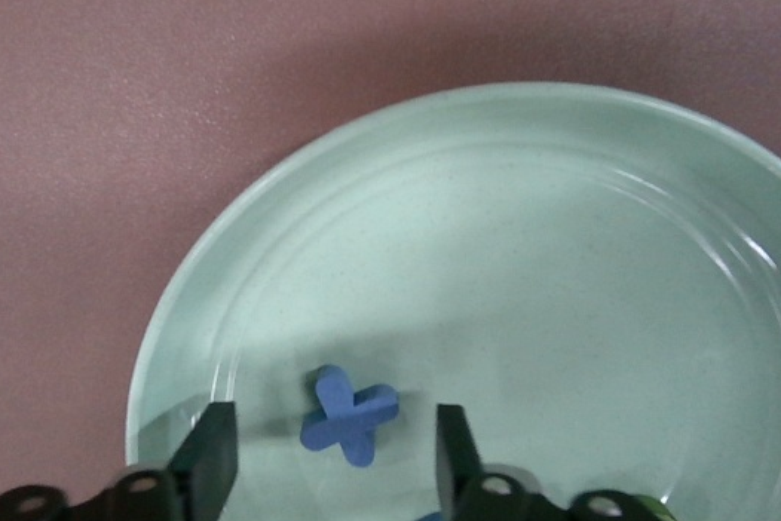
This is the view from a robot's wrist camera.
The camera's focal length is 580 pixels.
L/R of the green plate located at (581, 264) w.r.t. gripper: right
